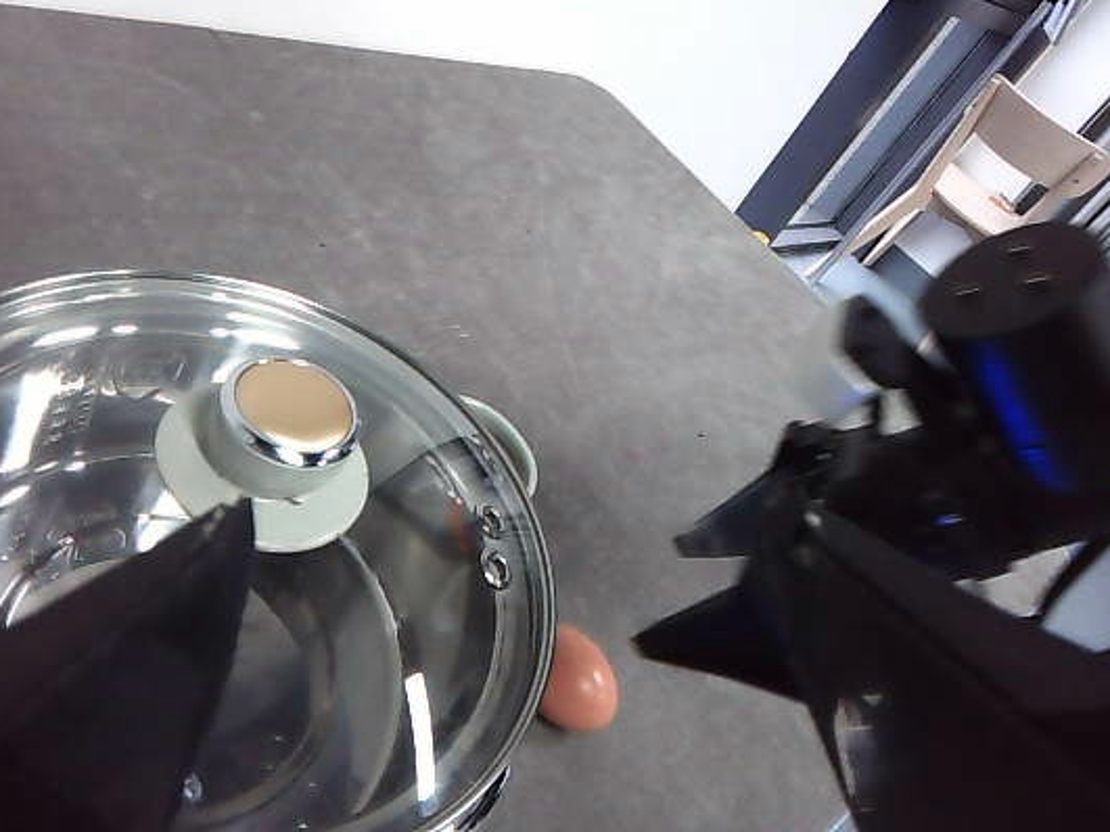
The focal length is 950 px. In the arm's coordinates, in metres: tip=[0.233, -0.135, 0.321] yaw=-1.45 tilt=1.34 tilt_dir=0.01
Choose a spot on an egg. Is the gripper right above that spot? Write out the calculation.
Egg: pixel (580, 701)
Where the gripper would land: below the image
Offset right in the image ≈ 0.170 m
Offset up in the image ≈ 0.189 m
Image right, in the arm's axes = (cos(yaw), sin(yaw)) = (cos(-1.45), sin(-1.45)) = (0.121, -0.993)
Image up, in the arm's axes = (-sin(yaw), cos(yaw)) = (0.993, 0.121)
Move = offset right × image right + offset up × image up = 0.170 × (0.121, -0.993) + 0.189 × (0.993, 0.121) = (0.208, -0.146) m
New position = tip + move = (0.233, -0.135) + (0.208, -0.146) = (0.441, -0.281) m
Length of the move = √(0.208² + (-0.146)²) = 0.254 m
Lined up (within 0.02 m)? 0.254 ≥ 0.02, so no
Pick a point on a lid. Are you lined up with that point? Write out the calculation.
Lid: pixel (82, 412)
Where the gripper would land: below the image
Offset right in the image ≈ -0.091 m
Offset up in the image ≈ 0.196 m
Image right, in the arm's axes = (cos(yaw), sin(yaw)) = (cos(-1.45), sin(-1.45)) = (0.121, -0.993)
Image up, in the arm's axes = (-sin(yaw), cos(yaw)) = (0.993, 0.121)
Move = offset right × image right + offset up × image up = -0.091 × (0.121, -0.993) + 0.196 × (0.993, 0.121) = (0.184, 0.114) m
New position = tip + move = (0.233, -0.135) + (0.184, 0.114) = (0.417, -0.021) m
Length of the move = √(0.184² + 0.114²) = 0.216 m
Lined up (within 0.02 m)? 0.216 ≥ 0.02, so no
